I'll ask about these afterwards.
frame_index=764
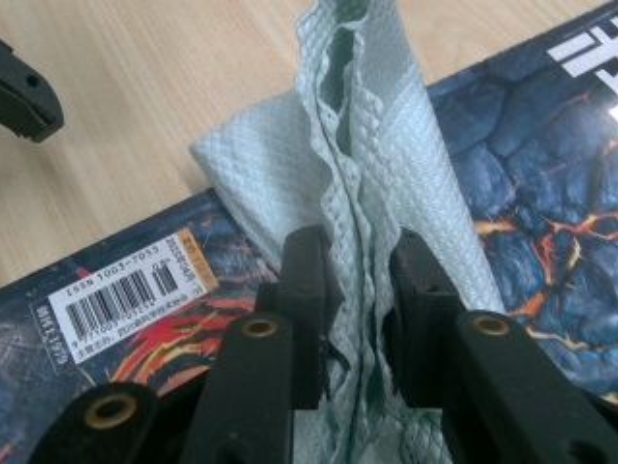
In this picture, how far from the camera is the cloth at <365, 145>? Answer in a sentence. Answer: The cloth at <365, 145> appears at a camera distance of 0.091 meters.
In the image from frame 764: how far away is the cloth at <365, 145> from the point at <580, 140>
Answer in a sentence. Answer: Taking depth into account, the point at <580, 140> and the cloth at <365, 145> are 0.097 meters apart.
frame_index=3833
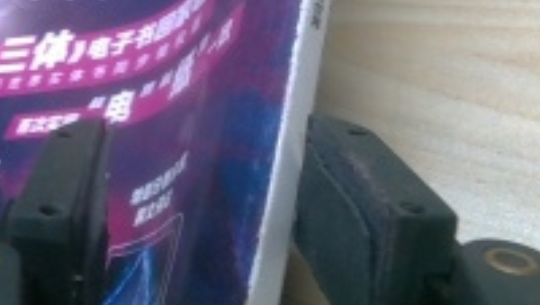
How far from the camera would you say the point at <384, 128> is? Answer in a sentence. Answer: Seen from the camera, the point at <384, 128> lies at a depth of 0.154 meters.
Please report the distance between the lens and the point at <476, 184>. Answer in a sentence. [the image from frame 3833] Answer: From where the picture was taken, the point at <476, 184> is about 0.141 meters away.
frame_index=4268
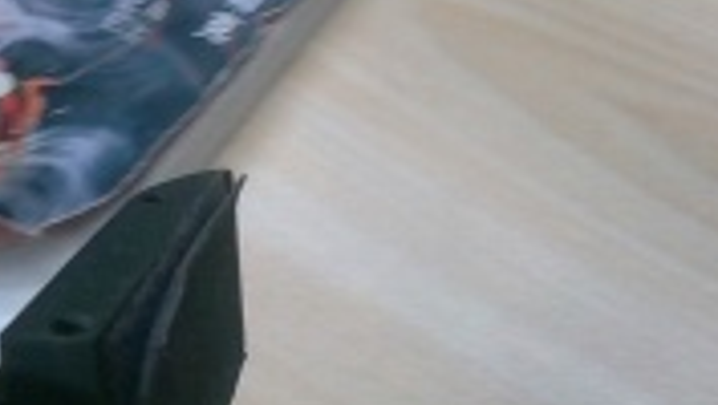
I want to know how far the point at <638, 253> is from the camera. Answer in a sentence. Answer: The image puts the point at <638, 253> at a depth of 0.161 meters.
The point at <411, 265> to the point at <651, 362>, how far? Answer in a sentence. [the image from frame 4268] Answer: Between the point at <411, 265> and the point at <651, 362>, the distance is 0.047 meters.
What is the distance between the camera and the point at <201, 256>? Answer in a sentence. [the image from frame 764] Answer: Along the camera's viewing axis, the point at <201, 256> is 0.116 meters out.
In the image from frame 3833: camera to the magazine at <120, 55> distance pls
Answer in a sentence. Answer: The distance between the lens and the magazine at <120, 55> is 0.197 meters.
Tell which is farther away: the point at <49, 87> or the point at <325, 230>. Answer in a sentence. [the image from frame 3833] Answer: Of the point at <49, 87> and the point at <325, 230>, the one with the larger depth is the point at <49, 87>.
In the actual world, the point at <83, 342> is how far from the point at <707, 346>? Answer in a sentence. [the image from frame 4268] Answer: Measured in 3D, the distance from the point at <83, 342> to the point at <707, 346> is 0.119 meters.
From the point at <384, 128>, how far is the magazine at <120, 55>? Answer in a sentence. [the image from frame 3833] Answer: The distance from the point at <384, 128> to the magazine at <120, 55> is 0.094 meters.
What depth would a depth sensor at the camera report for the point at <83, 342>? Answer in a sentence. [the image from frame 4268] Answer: The distance between the camera and the point at <83, 342> comes out to 0.067 meters.
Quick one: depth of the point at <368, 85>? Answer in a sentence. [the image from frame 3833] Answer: The distance between the camera and the point at <368, 85> comes out to 0.162 meters.
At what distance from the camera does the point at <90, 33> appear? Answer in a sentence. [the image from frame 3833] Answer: The camera is separated from the point at <90, 33> by 0.207 meters.
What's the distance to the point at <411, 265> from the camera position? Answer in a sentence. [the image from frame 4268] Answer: The point at <411, 265> is at a depth of 0.168 meters.
